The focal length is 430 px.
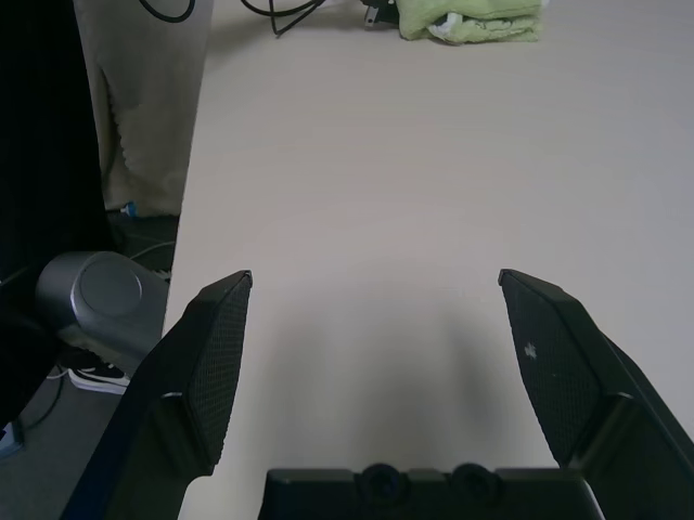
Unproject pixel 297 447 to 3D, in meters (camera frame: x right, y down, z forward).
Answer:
(-0.018, 0.080, 0.181)

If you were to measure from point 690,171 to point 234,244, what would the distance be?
1.019 ft

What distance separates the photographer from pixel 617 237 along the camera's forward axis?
254mm

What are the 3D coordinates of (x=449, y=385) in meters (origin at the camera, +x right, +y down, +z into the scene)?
(0.052, 0.059, 0.200)

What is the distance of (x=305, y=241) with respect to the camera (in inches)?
10.01

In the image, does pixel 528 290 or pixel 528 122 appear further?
pixel 528 122

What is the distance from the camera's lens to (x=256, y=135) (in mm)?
324

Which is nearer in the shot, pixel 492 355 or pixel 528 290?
pixel 528 290

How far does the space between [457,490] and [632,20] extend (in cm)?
55.5

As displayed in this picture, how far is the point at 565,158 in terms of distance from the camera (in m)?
0.303

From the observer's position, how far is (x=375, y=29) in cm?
44.8

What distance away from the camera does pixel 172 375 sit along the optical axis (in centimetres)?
8.2

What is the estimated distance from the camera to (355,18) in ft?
1.522

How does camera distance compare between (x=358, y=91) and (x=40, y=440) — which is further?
(x=40, y=440)

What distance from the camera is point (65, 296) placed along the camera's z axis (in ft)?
1.245

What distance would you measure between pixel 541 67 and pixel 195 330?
1.362 ft

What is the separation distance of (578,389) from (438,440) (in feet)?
0.372
